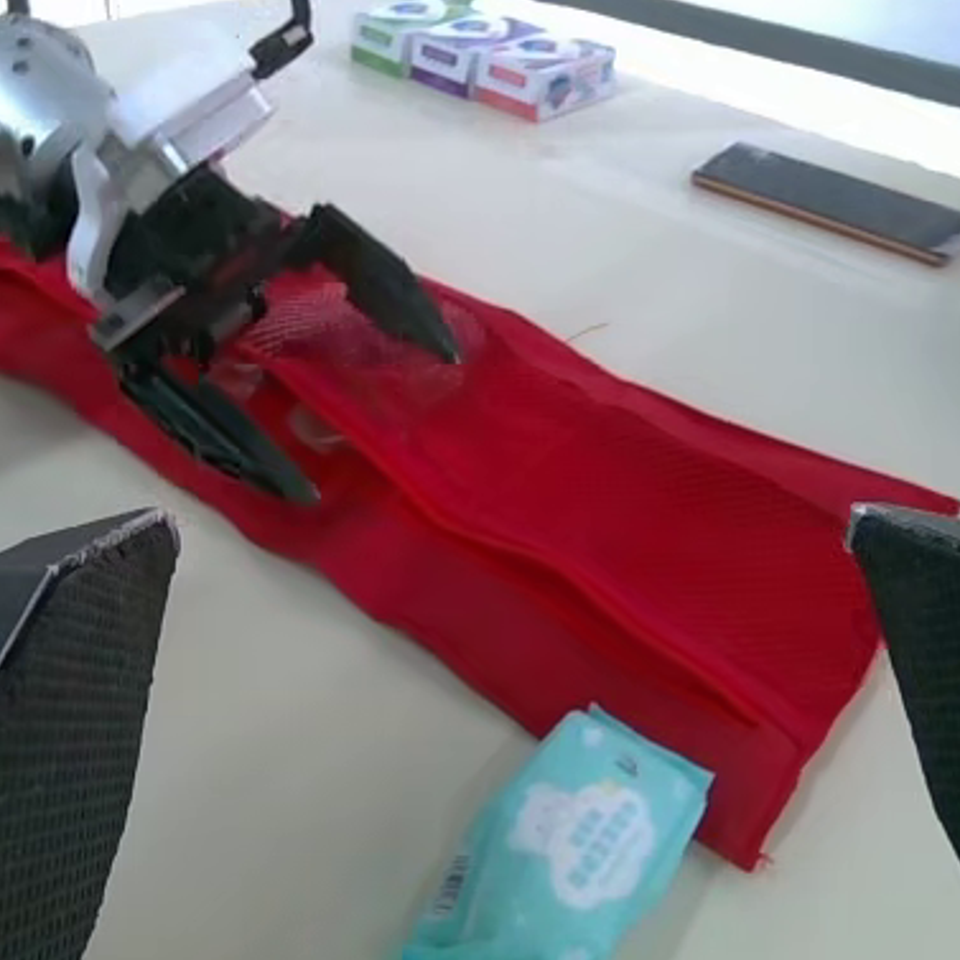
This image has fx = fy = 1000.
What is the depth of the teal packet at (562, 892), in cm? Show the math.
Actual size: about 4.4 cm
Opposite edges: (472, 826), (622, 936)
Size in pixels = sqrt((622 - 472)^2 + (936 - 826)^2) = 186 px
Depth = focal length * actual size / size in pixels = 1000 * 4.4 / 186 = 23.7 cm
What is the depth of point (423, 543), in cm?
33.9
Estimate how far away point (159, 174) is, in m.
0.293
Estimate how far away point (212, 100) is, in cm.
28.9
